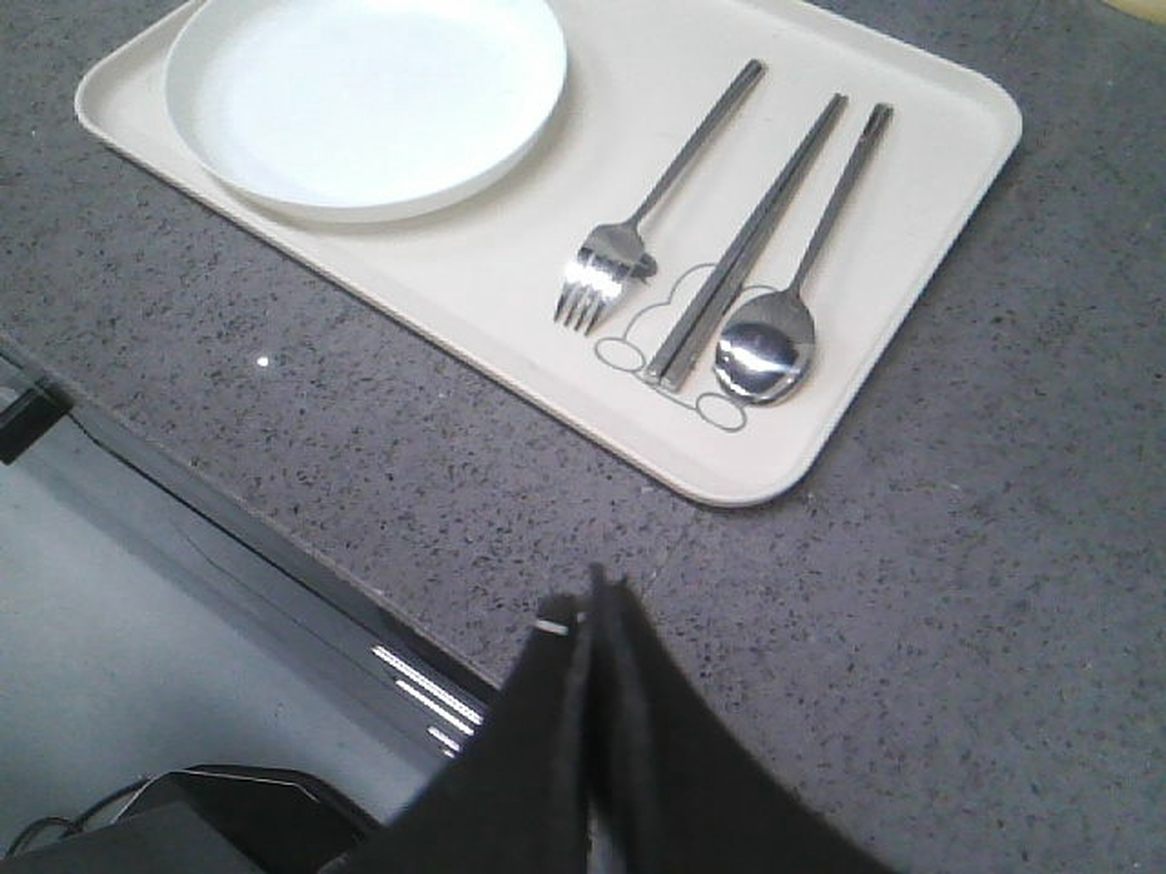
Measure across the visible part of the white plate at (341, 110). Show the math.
True span ≈ 17.2 cm
Edge pixels: (168, 110), (551, 110)
Span in pixels = 551 − 168 = 383 px
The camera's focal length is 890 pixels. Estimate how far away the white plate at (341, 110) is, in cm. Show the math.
Depth = focal length × true span ÷ span in pixels = 890 × 17.2 ÷ 383 = 40.0 cm
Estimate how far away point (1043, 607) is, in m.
0.308
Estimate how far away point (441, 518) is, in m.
0.324
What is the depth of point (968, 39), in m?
0.462
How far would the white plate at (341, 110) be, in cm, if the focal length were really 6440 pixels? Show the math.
Depth = focal length × true span ÷ span in pixels = 6440 × 17.2 ÷ 383 = 289.2 cm
